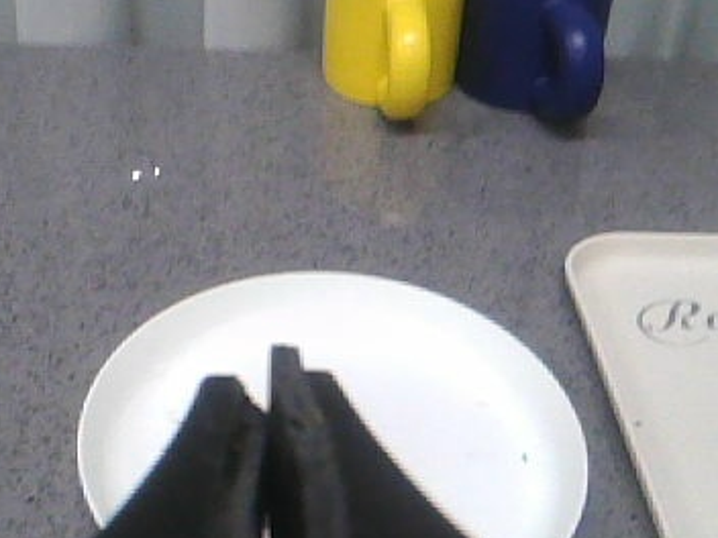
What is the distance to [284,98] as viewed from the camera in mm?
636

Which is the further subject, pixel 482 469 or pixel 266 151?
pixel 266 151

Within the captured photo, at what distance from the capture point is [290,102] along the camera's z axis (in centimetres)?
63.4

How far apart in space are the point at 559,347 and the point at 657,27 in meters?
0.34

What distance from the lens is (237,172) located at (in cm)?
56.0

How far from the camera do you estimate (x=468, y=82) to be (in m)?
0.65

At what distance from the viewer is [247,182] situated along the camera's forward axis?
1.807ft

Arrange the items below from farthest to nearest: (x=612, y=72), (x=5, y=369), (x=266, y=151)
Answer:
(x=612, y=72) > (x=266, y=151) > (x=5, y=369)

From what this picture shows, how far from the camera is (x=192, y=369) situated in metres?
0.42

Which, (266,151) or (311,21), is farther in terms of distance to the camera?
(311,21)

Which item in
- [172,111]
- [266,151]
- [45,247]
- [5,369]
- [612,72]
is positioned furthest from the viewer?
[612,72]

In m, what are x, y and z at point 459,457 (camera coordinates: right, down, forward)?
(0.038, 0.072, 0.393)

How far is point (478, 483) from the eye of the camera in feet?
1.25

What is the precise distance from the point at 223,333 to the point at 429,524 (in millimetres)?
357

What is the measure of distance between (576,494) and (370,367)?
0.11m

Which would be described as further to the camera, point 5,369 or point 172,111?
point 172,111

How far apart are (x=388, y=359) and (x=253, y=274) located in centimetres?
8.8

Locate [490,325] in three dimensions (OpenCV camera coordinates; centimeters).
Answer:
(5.5, 2.3, 42.9)

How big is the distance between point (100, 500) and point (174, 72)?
1.262 ft

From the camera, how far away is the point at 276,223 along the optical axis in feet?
1.71

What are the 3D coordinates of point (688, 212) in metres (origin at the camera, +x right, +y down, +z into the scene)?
(0.171, -0.030, 0.544)

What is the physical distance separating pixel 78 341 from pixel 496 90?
320 millimetres

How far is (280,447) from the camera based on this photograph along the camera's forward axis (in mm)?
110
